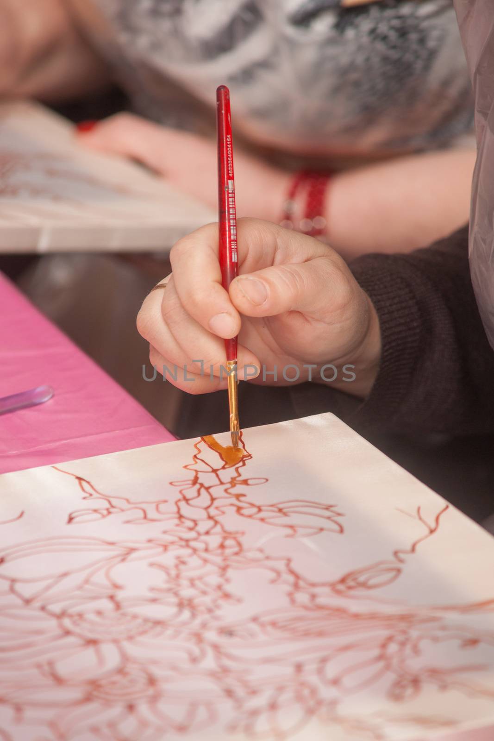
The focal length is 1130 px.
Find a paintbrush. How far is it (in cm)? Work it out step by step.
Position in the image: (228, 239)
Edge pixels: (222, 85), (234, 447)
Span in the image = √((234 − 222)² + (447 − 85)²) = 362 px
Actual span ≈ 15.4 cm
Distance = focal length × actual span ÷ span in the image = 1130 × 15.4 ÷ 362 = 48.1 cm
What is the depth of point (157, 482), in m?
0.445
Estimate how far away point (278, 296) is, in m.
0.471
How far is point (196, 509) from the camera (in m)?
0.432
